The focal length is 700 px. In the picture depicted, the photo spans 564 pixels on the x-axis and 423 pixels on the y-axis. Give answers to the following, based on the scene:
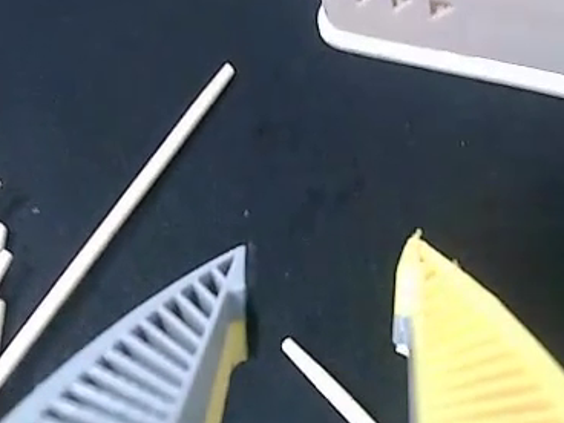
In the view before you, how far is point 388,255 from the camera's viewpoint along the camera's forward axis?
0.246 metres

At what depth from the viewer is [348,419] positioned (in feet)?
0.735

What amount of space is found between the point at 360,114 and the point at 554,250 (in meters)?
0.088

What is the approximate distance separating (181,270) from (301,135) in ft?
0.231

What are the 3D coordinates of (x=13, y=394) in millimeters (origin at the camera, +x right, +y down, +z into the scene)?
(-92, 62, 246)

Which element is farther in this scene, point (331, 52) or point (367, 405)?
point (331, 52)

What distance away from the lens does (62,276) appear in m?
0.263

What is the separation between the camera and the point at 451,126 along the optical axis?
26.5 cm

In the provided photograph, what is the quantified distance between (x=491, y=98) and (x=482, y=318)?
17.7 cm

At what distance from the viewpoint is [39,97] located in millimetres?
309

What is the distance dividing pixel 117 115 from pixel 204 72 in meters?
0.042

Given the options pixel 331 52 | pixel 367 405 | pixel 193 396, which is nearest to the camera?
pixel 193 396

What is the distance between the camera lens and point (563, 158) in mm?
252

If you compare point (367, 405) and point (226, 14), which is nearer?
point (367, 405)

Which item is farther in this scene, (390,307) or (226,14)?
(226,14)

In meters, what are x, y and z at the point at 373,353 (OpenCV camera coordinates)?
(0.030, 0.046, 0.232)

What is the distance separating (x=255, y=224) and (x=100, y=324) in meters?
0.065

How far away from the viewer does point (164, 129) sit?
288mm

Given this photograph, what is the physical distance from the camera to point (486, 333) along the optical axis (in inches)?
4.18

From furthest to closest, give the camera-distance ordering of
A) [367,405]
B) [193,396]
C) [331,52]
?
[331,52], [367,405], [193,396]

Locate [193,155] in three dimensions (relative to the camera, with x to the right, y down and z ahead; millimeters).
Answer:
(-36, -22, 279)

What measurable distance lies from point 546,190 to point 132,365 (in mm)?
189

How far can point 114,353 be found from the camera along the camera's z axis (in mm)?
101
